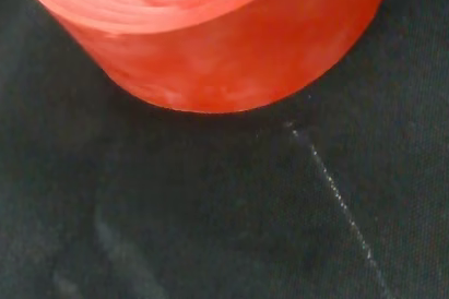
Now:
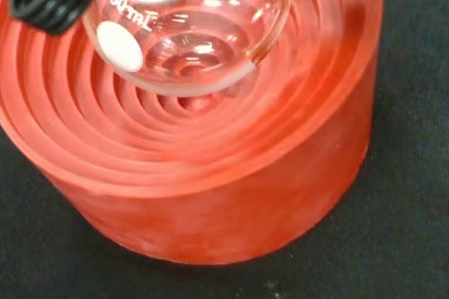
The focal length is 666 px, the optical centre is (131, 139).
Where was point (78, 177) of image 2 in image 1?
[94, 21]
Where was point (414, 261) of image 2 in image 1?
[429, 89]
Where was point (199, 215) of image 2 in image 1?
[211, 50]
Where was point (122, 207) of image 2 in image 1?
[139, 48]
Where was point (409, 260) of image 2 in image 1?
[424, 89]
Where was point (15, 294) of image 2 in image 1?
[54, 153]
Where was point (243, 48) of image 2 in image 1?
out of view
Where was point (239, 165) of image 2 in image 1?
out of view
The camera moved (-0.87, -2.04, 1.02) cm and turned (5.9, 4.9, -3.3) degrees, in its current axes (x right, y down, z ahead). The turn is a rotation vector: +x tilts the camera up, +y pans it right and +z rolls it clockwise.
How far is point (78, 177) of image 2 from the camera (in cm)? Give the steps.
Same point in image 1: (94, 21)
Lens distortion: small
Without the rotation = (94, 21) rotated by (-5.9, -4.9, 3.3) degrees = (42, 87)
Shift in y = 87 - 177 = -90 px
Pixels from centre = 87 - 139 = -52 px
Depth = (focal length × move down - pixels from centre × move ahead) / shift = (666 × (-2.04) - (-52) × 1.02) / (-90) = (-1358.64 - (-53.04)) / (-90) = -1305.6 / (-90) = 14.5 cm
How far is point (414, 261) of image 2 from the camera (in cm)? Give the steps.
Same point in image 1: (429, 89)
Lens distortion: small
Without the rotation = (429, 89) rotated by (-5.9, -4.9, 3.3) degrees = (363, 173)
Shift in y = 173 - 261 = -88 px
Pixels from centre = 173 - 139 = 34 px
Depth = (focal length × move down - pixels from centre × move ahead) / shift = (666 × (-2.04) - 34 × 1.02) / (-88) = (-1358.64 - 34.68) / (-88) = -1393.32 / (-88) = 15.8 cm
